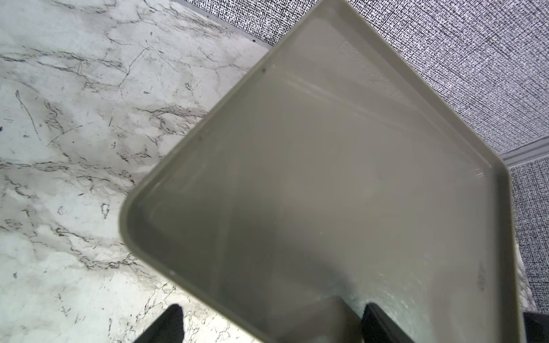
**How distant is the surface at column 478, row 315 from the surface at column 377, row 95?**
approximately 14.0 cm

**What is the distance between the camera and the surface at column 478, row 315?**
approximately 13.3 cm

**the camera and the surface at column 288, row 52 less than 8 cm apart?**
nope

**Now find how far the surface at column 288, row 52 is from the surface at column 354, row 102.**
approximately 4.9 cm

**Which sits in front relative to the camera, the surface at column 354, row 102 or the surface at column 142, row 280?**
the surface at column 354, row 102

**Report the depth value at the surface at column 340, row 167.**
approximately 12.1 cm

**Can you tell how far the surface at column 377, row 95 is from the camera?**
approximately 15.4 cm

